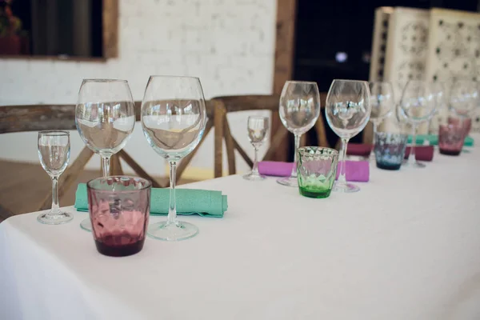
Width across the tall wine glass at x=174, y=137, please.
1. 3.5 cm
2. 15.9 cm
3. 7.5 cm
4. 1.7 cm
3. 7.5 cm

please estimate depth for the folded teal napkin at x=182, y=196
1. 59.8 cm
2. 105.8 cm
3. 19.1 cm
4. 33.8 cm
2. 105.8 cm

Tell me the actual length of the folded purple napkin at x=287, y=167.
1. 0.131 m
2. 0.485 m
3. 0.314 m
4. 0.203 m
4. 0.203 m

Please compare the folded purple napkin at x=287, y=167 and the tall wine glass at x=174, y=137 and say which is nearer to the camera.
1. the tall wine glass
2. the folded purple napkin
1. the tall wine glass

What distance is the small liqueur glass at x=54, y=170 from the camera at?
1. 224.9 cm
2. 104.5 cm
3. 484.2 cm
2. 104.5 cm

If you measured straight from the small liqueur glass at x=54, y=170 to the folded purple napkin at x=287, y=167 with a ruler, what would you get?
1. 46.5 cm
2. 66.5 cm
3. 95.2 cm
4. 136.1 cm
1. 46.5 cm

